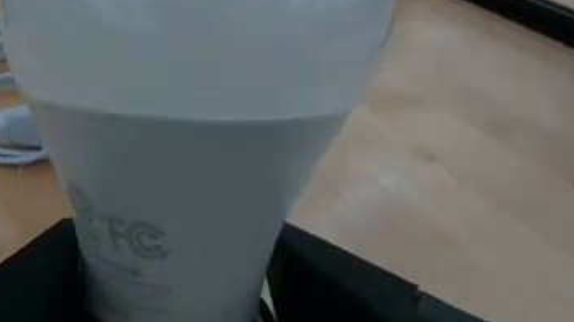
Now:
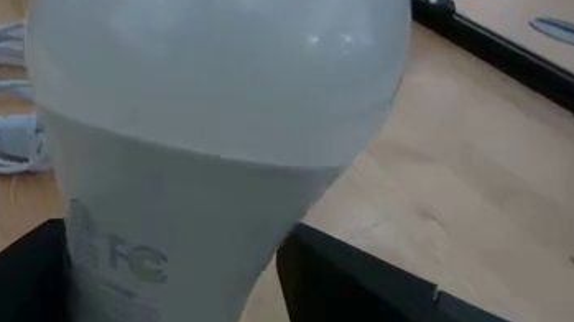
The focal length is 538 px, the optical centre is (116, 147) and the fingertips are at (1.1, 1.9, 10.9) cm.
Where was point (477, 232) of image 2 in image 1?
[481, 168]
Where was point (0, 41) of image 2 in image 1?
out of view
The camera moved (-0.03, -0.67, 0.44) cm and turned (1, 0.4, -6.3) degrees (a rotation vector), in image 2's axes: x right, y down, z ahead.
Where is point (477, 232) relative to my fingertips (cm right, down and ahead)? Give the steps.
Same point in image 1: (481, 168)
Lens distortion: small
Without the rotation = (481, 168) rotated by (-1, -0.4, 6.3) degrees = (471, 217)
Disparity in y = 217 - 232 = -15 px
Pixels from centre = 217 - 147 = 70 px
Depth = (focal length * move down - pixels from centre * move ahead) / disparity = (538 * (-0.67) - 70 * 0.44) / (-15) = (-360.46 - 30.8) / (-15) = -391.26 / (-15) = 26.1 cm
Right of the camera ~ 17.7 cm
Down from the camera ~ 4.2 cm
From the fingertips = (right, down, depth) - fingertips = (17.7, 4.2, 26.1) - (1.1, 1.9, 10.9) = (16.6, 2.3, 15.2) cm
Between the fingers? no
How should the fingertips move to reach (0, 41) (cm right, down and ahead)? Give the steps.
Same point in image 1: out of view, so can't triangulate
Depth ~ 33.2 cm
Right of the camera = (x - centre x) * depth / focal length = (0 - 116) * 33.2 / 538 = -7.2 cm
Down from the camera = (y - centre y) * depth / focal length = (41 - 147) * 33.2 / 538 = -6.5 cm
From the fingertips = (right, down, depth) - fingertips = (-7.2, -6.5, 33.2) - (1.1, 1.9, 10.9) = (-8.3, -8.4, 22.3) cm
Between the fingers? no
